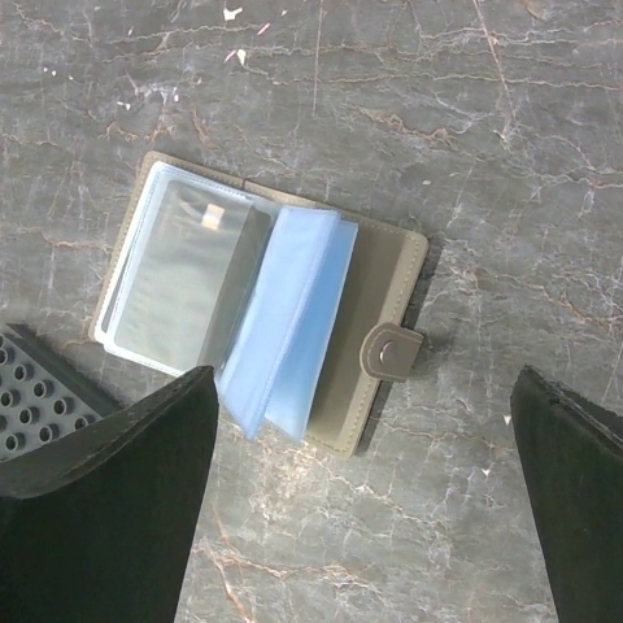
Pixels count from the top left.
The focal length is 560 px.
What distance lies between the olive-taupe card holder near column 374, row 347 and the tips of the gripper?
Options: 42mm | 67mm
67mm

